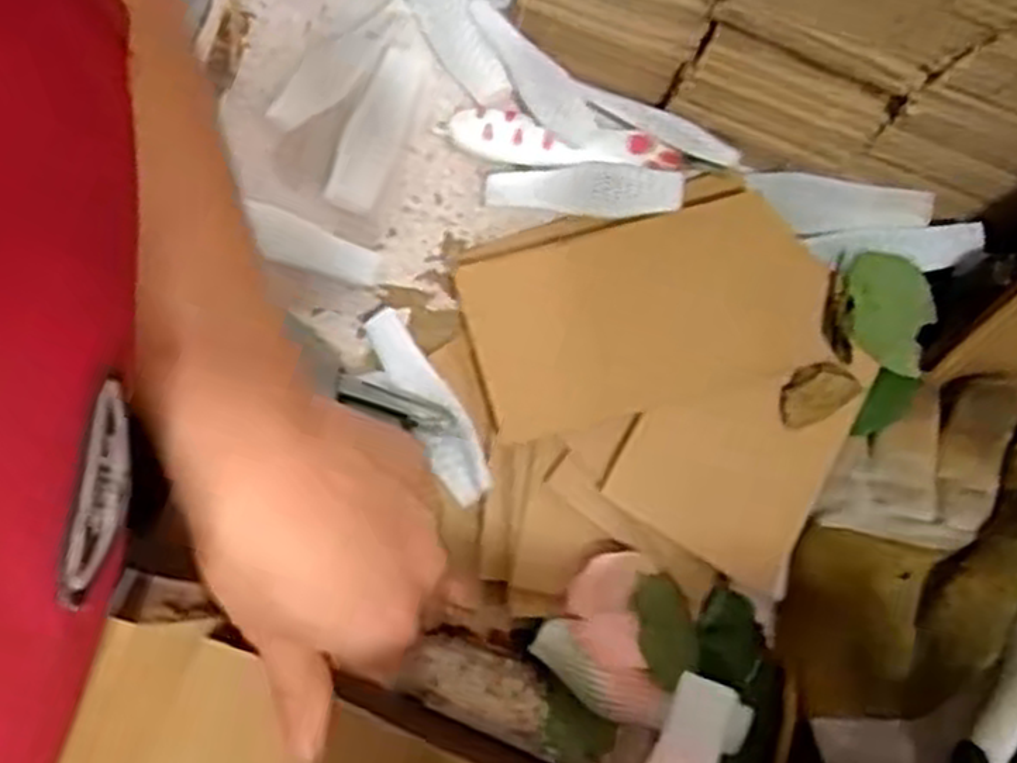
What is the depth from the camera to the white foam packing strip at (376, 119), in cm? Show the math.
Edges: (409, 44), (346, 212)
Physical span across the view ~ 8.6 cm
Span in the image = sqrt((409 - 346)**2 + (212 - 44)**2) = 179 px
Focal length ~ 1040 px
Depth = focal length * physical span / span in the image = 1040 * 8.6 / 179 = 50.0 cm
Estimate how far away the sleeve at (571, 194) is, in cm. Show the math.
Edges: (484, 183), (683, 197)
Physical span across the view ~ 9.2 cm
Span in the image = sqrt((683 - 484)**2 + (197 - 183)**2) = 199 px
Depth = focal length * physical span / span in the image = 1040 * 9.2 / 199 = 48.1 cm
